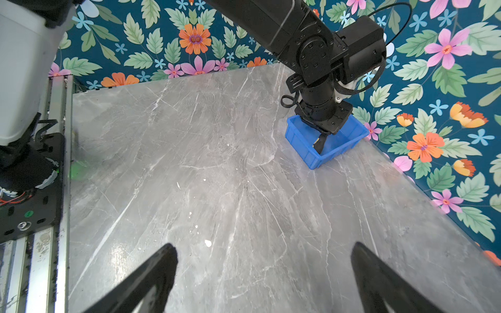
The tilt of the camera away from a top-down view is 37°.
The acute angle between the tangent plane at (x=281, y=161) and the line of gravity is 90°.
